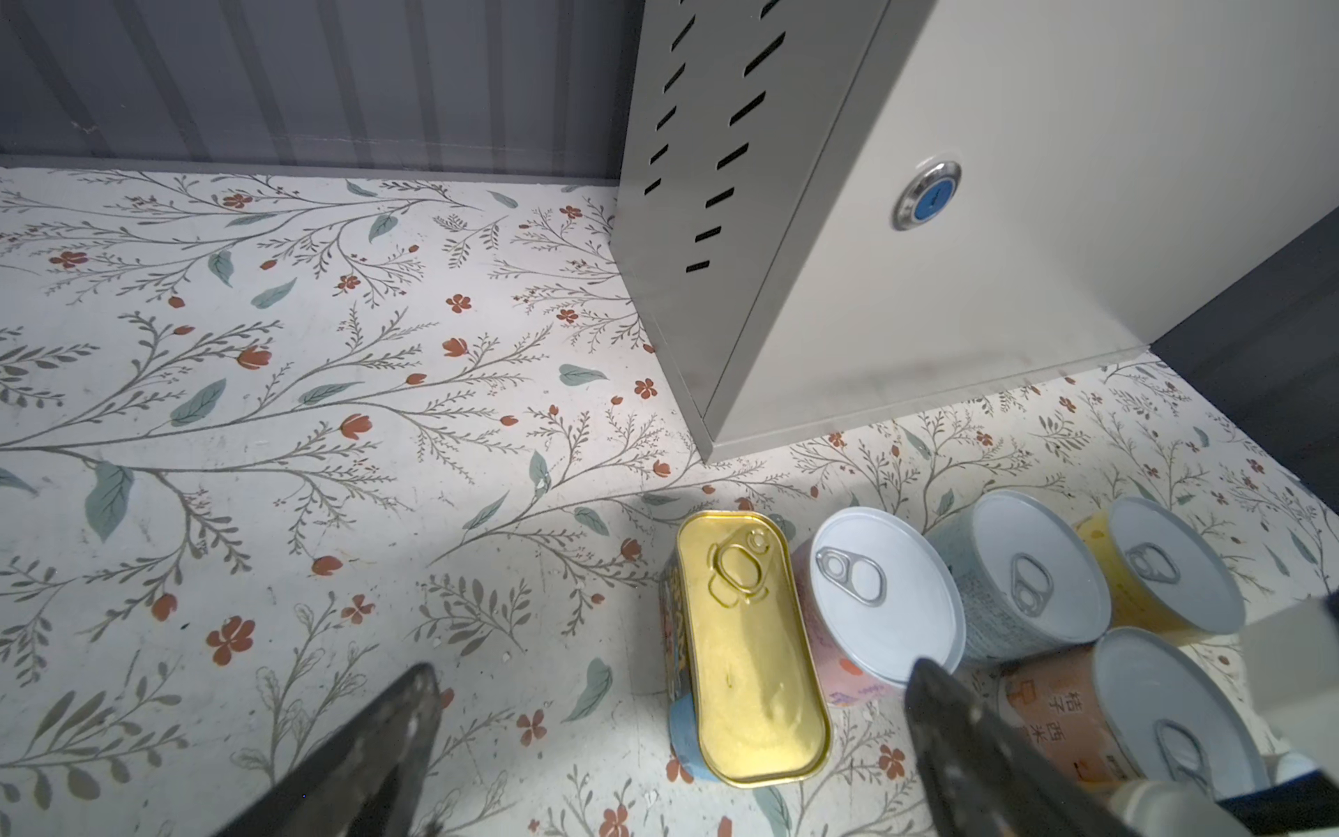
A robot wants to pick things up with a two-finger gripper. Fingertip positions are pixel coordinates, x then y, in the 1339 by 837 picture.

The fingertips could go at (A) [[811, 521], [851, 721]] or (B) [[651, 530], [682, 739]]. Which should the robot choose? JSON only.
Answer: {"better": "A", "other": "finger_hits_object"}

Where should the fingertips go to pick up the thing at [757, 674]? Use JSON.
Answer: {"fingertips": [[806, 522], [858, 721]]}

